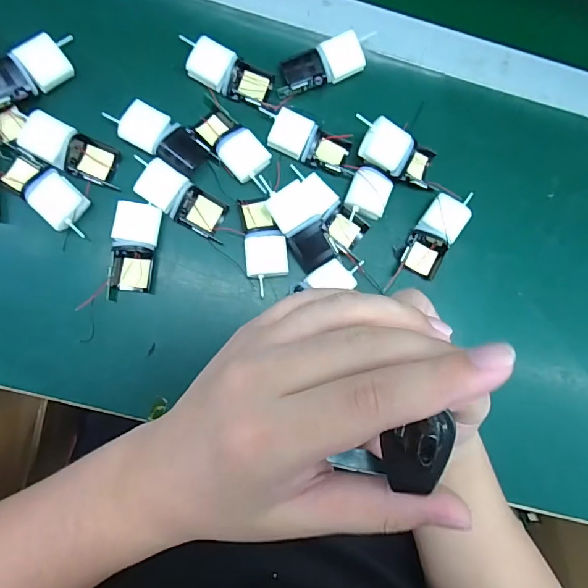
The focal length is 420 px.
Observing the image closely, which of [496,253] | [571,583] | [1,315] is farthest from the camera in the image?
[571,583]

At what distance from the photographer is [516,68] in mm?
432

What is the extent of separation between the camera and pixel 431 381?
13.4cm

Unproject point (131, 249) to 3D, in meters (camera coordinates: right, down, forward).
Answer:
(-0.140, -0.039, 0.367)

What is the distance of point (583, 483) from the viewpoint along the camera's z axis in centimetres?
41.2

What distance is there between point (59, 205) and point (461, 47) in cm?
41.3

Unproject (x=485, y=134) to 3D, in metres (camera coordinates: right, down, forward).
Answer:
(0.189, -0.157, 0.418)

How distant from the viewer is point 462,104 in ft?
1.388

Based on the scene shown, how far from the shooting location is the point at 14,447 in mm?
422

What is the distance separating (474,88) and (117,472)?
1.481ft

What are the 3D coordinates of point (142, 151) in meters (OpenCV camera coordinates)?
(-0.135, -0.127, 0.378)

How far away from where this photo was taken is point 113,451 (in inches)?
8.19

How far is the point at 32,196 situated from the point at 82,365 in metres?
0.150

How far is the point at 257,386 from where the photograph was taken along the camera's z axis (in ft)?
0.496

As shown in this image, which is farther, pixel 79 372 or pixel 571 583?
pixel 571 583

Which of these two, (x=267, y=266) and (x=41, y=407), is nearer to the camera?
(x=267, y=266)

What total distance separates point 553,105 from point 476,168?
11.3cm

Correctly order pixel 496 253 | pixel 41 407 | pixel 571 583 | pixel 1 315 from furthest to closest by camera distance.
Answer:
pixel 571 583
pixel 41 407
pixel 496 253
pixel 1 315

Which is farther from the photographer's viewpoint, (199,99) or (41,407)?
(41,407)

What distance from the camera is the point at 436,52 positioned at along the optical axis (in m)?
0.425

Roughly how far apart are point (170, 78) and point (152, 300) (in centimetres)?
20.7

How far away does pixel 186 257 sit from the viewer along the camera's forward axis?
0.387 meters

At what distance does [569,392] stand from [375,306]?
33.7cm
